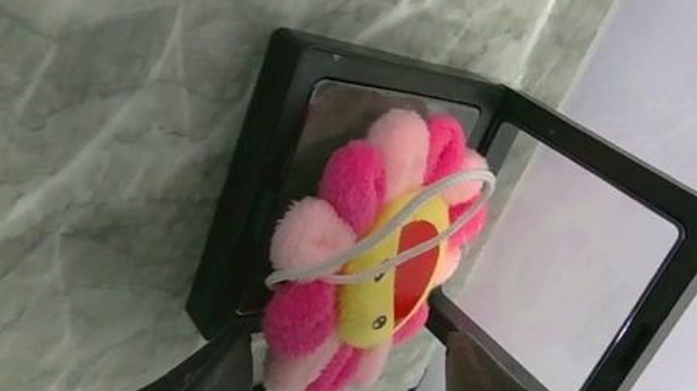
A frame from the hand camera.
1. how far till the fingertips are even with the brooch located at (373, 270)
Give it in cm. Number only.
0.8
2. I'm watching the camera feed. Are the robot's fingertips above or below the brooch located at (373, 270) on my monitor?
below
